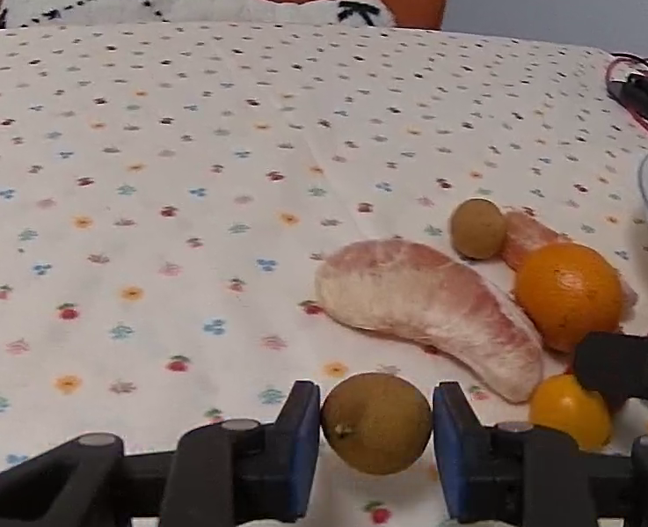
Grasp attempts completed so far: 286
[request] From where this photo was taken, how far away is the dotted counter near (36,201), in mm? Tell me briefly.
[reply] The dotted counter near (36,201) sits about 268 mm away.
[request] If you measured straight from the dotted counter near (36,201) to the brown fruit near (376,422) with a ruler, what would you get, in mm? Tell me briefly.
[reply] That's roughly 196 mm.
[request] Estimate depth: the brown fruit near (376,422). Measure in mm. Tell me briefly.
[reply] 143 mm.
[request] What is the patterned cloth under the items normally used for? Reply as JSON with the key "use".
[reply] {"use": "covering and protecting a table"}
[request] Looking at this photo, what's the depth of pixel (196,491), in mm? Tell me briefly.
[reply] 84 mm, roughly.
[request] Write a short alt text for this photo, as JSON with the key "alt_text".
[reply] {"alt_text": "A black gripper holds a small round brown fruit above a patterned tablecloth, with citrus fruit and peeled pinkish segments nearby."}
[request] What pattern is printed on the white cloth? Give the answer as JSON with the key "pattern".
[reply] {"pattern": "small scattered colourful motifs, including flowers and red fruit"}
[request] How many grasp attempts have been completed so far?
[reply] So far, 286 grasp attempts have been completed.
